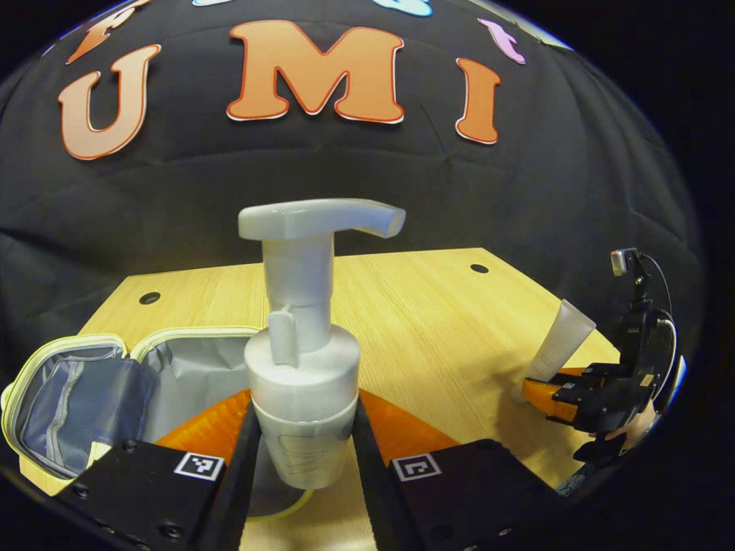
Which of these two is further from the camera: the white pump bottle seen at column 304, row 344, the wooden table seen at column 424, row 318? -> The wooden table
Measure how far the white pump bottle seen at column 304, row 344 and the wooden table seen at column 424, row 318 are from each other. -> 45.9 centimetres
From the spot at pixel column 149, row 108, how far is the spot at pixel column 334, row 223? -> 59.7 centimetres
